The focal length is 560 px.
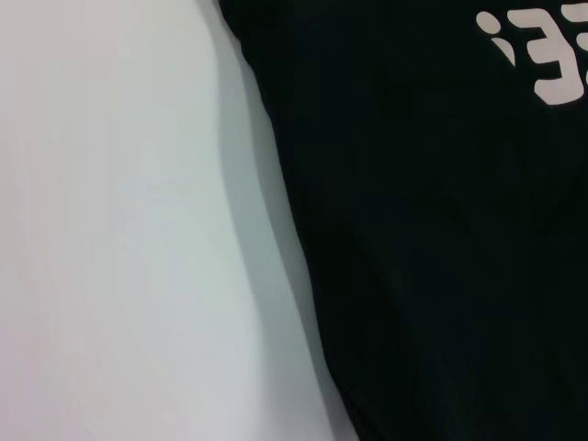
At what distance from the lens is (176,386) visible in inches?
7.17

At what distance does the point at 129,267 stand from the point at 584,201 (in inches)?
7.83

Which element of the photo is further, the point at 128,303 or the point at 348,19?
the point at 348,19

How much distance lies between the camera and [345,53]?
23.2 centimetres

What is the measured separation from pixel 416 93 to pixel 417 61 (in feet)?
0.056

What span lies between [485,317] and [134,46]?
165 mm

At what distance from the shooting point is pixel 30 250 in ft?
0.583

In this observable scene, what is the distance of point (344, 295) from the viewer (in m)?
0.203

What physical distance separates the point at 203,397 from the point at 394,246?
8.6 centimetres

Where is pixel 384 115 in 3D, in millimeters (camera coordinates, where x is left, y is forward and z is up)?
(-40, 229, 44)

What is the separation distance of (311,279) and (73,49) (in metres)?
0.119

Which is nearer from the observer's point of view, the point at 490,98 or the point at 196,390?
the point at 196,390

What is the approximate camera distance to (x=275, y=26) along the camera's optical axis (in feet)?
0.738

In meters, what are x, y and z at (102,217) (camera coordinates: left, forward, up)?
(0.062, 0.188, 0.002)

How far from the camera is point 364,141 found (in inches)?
8.68

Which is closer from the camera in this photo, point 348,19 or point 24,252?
point 24,252

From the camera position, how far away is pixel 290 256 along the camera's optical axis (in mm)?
209

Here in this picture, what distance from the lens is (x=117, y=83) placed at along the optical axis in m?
0.203

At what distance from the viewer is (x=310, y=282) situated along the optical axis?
8.20 inches

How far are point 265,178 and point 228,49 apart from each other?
5.5cm

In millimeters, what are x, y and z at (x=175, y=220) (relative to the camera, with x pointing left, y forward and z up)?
(40, 197, 1)
